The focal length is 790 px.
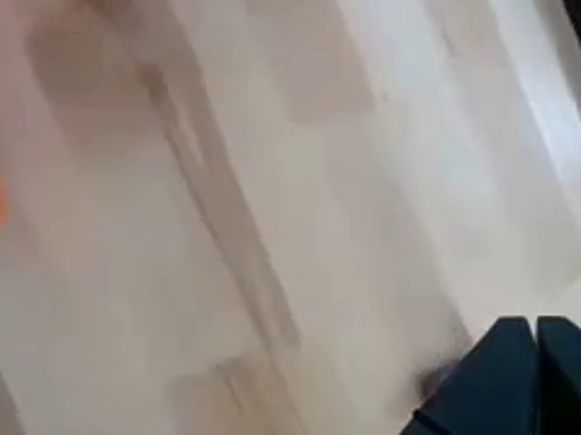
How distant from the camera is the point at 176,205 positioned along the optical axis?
31.9cm

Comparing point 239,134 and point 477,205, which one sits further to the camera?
point 477,205

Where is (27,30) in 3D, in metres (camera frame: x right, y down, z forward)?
(-0.092, -0.068, 0.315)

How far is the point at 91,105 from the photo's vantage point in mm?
317

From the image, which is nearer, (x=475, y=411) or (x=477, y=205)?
(x=475, y=411)

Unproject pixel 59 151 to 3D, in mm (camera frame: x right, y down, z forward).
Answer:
(-80, -23, 309)

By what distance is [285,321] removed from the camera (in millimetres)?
323

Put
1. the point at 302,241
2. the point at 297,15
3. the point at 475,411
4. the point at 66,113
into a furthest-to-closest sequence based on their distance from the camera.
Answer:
the point at 297,15 > the point at 302,241 > the point at 66,113 > the point at 475,411

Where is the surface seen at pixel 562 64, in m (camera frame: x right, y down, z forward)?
(0.146, -0.084, 0.411)

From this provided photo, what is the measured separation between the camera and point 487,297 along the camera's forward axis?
360 millimetres

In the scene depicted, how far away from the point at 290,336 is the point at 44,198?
102 millimetres

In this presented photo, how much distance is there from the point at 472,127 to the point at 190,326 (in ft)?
0.542

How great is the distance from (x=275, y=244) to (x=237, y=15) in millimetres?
98

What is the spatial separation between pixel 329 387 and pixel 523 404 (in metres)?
0.253

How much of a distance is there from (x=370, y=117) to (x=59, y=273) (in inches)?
5.68

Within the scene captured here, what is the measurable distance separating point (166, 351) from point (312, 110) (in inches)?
4.63

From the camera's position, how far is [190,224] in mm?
319

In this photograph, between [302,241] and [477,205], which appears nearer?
[302,241]

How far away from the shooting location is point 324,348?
12.83 inches

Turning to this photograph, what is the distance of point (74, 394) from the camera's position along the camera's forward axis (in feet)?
0.956

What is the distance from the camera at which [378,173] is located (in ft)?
1.161

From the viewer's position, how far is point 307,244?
33.4cm

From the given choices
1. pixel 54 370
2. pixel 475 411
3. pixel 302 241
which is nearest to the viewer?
pixel 475 411
